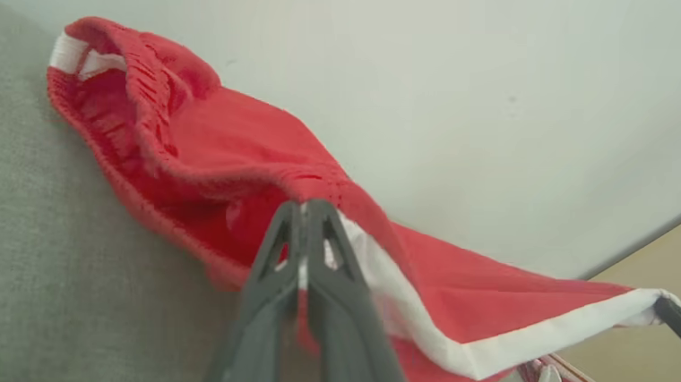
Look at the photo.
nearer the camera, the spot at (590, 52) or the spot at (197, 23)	The spot at (197, 23).
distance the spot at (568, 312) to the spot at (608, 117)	0.693m.
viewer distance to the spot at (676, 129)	0.936m.
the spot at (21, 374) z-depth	0.115m.
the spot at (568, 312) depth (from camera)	0.271m.
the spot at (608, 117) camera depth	0.830m.
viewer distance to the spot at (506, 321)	0.257m.
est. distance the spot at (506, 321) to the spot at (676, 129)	0.926m.
